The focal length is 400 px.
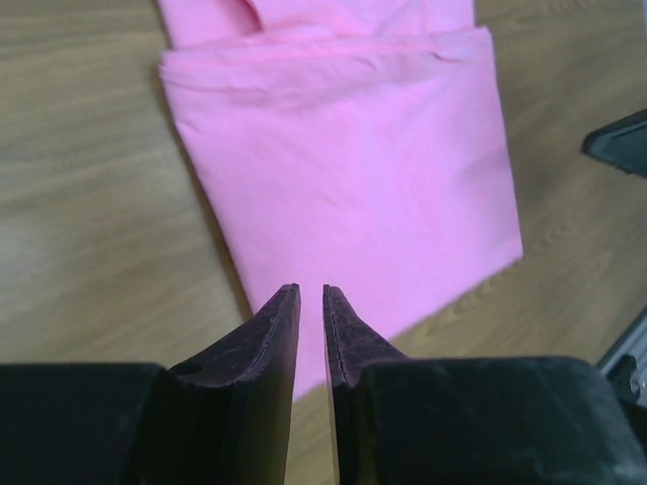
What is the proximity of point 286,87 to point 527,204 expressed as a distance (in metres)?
0.273

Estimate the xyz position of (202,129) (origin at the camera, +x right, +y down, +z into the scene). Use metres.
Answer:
(-0.064, -0.061, 0.204)

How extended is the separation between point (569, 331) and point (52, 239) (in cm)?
48.8

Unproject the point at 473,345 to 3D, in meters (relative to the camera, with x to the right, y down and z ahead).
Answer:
(0.131, 0.086, 0.350)

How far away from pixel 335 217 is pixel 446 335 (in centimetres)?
15.7

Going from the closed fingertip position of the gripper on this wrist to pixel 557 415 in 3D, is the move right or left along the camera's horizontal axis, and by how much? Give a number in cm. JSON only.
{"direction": "right", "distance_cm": 2.4}

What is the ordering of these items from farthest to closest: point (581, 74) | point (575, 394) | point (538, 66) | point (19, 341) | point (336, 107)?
point (581, 74), point (538, 66), point (336, 107), point (19, 341), point (575, 394)

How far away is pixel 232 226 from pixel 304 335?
7.9 centimetres

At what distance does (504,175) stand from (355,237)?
0.171m

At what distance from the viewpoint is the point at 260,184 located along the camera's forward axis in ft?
0.724

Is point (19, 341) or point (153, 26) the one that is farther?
point (153, 26)

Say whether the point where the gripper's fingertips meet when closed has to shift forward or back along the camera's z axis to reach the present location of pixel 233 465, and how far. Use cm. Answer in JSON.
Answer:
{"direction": "back", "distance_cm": 8.9}

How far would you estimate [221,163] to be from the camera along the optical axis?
21.0cm

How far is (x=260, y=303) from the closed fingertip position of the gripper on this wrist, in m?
0.085

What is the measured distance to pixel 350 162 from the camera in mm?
251

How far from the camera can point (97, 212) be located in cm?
19.0

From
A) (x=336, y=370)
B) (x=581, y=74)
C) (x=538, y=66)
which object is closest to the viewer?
(x=336, y=370)

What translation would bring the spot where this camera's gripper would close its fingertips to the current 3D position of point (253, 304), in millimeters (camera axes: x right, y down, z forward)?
(-36, 16, 78)

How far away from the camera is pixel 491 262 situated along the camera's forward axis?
34.4cm

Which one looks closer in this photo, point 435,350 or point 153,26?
point 153,26

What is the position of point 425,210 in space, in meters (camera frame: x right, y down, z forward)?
(0.073, -0.028, 0.291)

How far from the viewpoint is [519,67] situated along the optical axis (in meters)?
0.363

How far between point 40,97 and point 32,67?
1.3 centimetres

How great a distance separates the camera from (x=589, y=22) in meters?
0.427

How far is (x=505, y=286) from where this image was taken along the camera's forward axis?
0.370m

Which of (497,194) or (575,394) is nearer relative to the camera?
(575,394)

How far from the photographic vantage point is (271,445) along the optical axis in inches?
3.23
